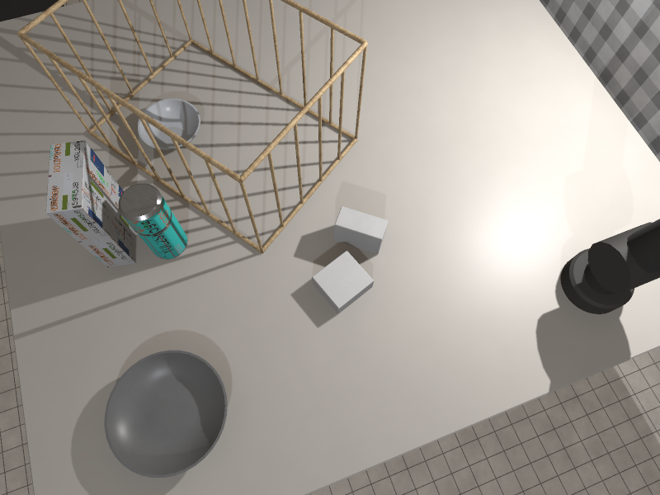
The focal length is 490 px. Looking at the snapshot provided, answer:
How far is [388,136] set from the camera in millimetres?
808

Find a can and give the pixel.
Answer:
(153, 220)

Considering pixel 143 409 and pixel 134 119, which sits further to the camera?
pixel 134 119

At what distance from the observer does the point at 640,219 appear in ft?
2.472

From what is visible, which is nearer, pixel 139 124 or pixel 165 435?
pixel 165 435

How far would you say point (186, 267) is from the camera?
0.714 meters

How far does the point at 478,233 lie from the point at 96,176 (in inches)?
21.07

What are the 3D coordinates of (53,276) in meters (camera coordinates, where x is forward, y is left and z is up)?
(0.706, 0.397, -0.042)

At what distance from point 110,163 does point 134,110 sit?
0.817 feet

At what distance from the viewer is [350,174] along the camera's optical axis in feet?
2.555

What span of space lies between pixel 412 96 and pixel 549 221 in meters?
0.304

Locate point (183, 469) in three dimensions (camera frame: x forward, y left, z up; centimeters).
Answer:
(58.4, 17.4, -26.3)

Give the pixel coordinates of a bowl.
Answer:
(172, 119)

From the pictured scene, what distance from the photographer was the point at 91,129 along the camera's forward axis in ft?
2.615

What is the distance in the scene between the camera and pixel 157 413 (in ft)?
2.071

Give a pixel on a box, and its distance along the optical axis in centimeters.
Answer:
[88, 203], 57.6 centimeters

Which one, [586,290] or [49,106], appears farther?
[49,106]

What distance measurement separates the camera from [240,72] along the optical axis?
0.851 metres

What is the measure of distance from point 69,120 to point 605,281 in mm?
840

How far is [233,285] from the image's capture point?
70.5 centimetres
